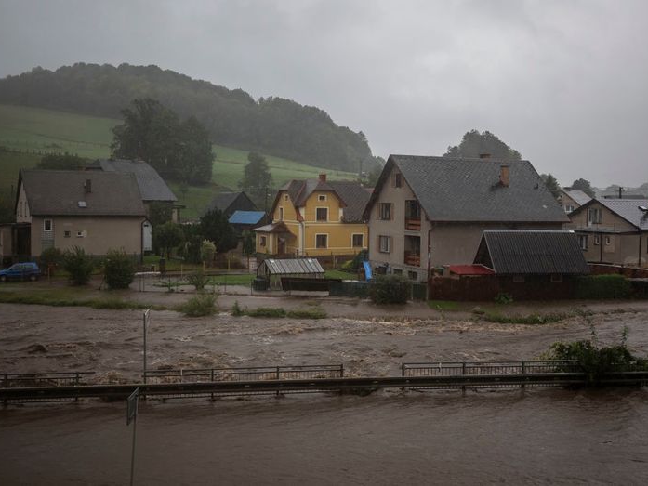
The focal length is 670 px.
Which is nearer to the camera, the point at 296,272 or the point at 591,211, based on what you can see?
the point at 296,272

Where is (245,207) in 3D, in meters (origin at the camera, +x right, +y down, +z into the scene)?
(-9.01, -4.08, 77.84)

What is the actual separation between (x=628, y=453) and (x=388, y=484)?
6703 mm

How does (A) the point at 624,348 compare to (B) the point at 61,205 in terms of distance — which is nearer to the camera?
(A) the point at 624,348

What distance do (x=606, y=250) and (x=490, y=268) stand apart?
563 inches

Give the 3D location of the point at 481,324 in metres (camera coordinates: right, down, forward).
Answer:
(7.53, 3.92, 32.03)

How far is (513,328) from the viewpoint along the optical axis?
31.4 meters

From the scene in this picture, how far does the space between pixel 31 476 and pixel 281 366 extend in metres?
8.03

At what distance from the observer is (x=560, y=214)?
4262 cm

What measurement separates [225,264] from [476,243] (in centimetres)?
2013

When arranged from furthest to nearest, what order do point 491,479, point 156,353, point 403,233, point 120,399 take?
point 403,233 → point 156,353 → point 120,399 → point 491,479

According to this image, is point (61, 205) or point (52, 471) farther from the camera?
point (61, 205)

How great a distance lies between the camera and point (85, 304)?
35.9 m

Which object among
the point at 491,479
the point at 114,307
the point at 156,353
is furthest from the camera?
the point at 114,307

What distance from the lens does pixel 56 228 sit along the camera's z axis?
49.3 m

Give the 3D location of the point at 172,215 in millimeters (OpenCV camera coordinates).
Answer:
(-15812, -2912, 70545)

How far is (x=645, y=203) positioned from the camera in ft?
170

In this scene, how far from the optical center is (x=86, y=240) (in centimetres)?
5001

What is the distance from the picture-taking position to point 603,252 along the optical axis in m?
47.8

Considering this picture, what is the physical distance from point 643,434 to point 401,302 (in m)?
18.9

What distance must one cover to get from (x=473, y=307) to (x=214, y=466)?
22.4 meters

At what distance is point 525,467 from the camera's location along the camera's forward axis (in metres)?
16.0

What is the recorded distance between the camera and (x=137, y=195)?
174 feet
